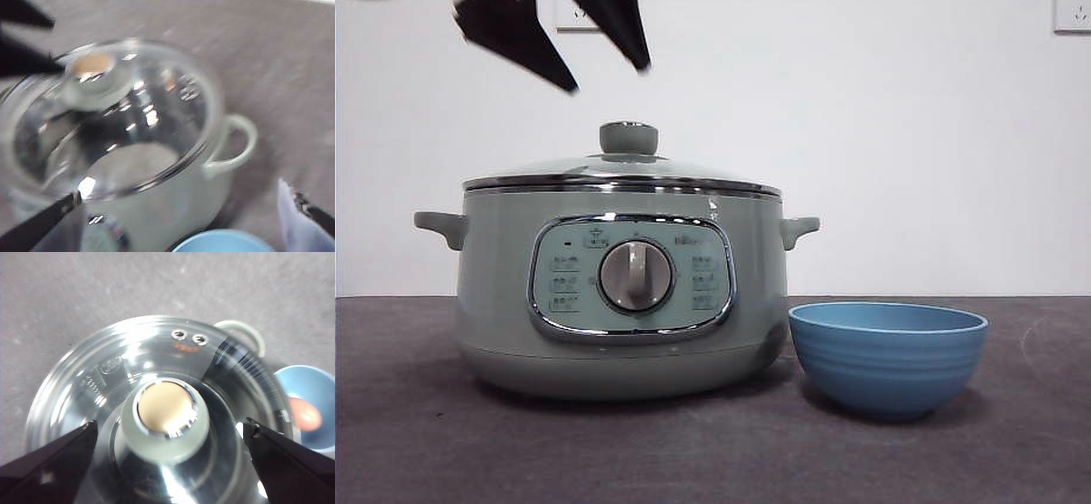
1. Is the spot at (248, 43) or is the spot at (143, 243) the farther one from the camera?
The spot at (248, 43) is further away.
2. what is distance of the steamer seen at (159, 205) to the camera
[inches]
It's about 15.0 in away.
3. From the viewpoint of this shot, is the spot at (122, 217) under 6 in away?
No
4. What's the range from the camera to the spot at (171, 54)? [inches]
About 18.9 in from the camera.
